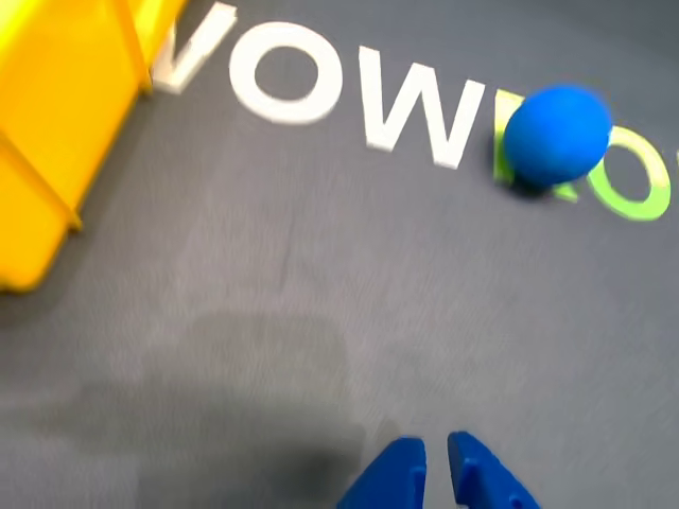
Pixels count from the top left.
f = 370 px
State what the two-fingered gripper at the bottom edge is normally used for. It is used for grasping and holding objects so they can be picked up and moved.
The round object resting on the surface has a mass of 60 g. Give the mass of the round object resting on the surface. 60 g
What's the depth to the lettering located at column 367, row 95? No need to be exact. 176 millimetres
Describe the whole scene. A grey surface printed with large white and green letters fills the view, with a blue ball resting on the green lettering at the upper right. Part of a yellow plastic object sits at the upper left. Two blue gripper tips reach in from the bottom edge, and a soft shadow falls on the surface at the lower left.
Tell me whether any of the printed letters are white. Yes, some are white.
